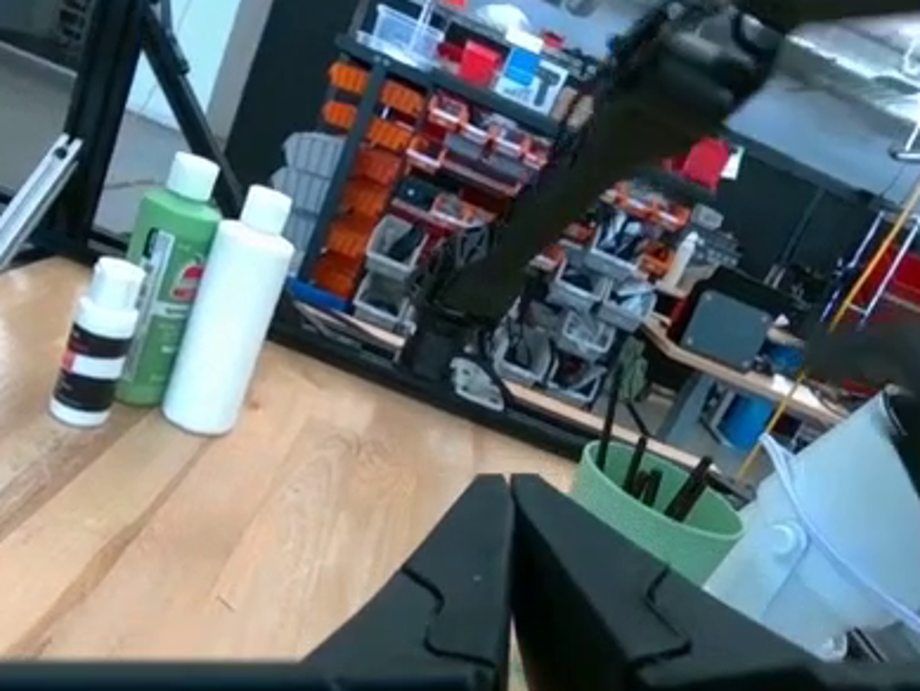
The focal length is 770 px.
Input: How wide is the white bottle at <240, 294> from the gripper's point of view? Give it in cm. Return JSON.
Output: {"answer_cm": 4.8}
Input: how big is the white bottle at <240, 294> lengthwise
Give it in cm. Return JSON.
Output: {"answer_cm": 16.5}
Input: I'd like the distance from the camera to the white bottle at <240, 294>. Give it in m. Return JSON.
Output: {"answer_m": 0.479}
